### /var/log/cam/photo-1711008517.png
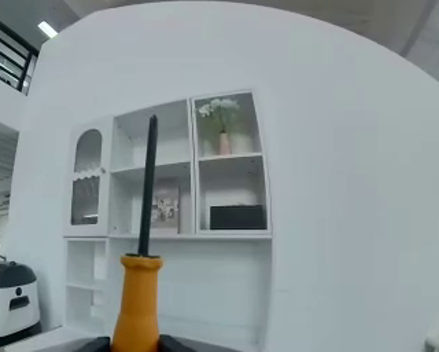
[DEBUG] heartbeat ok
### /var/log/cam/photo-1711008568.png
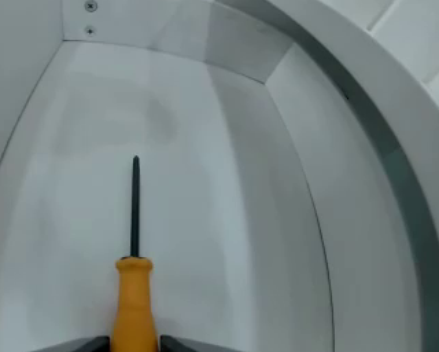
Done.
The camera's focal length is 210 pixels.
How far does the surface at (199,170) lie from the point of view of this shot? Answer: It's roughly 0.167 m from the lens.
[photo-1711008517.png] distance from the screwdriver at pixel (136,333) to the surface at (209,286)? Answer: ~0.967 m
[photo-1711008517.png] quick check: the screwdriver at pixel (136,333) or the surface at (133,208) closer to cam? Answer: It's the screwdriver at pixel (136,333).
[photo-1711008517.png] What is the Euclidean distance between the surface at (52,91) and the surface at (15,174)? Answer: 0.881 m or so.
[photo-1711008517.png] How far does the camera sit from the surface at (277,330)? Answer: Looks like 0.823 m.
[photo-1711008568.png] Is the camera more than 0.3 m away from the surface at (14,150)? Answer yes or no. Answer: no
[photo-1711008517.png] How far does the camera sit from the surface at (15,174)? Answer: Roughly 1.299 m from the viewpoint.
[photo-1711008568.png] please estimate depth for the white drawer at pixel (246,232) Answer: Estimated at 0.157 m.
